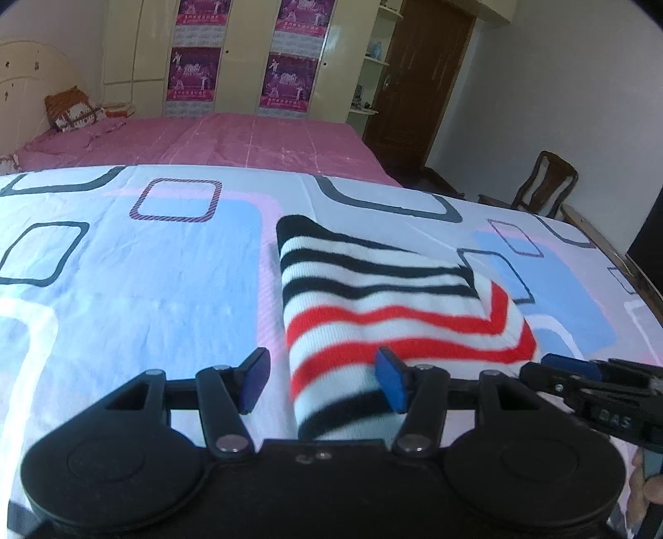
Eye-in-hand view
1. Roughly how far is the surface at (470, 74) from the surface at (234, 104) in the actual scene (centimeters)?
240.1 centimeters
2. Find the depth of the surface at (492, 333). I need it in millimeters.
224 millimeters
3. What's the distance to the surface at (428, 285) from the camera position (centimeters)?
25.3 centimeters
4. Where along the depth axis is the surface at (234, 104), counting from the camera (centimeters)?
201.0 centimeters
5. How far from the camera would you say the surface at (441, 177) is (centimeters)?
309.4 centimeters
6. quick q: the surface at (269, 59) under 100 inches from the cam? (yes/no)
Yes
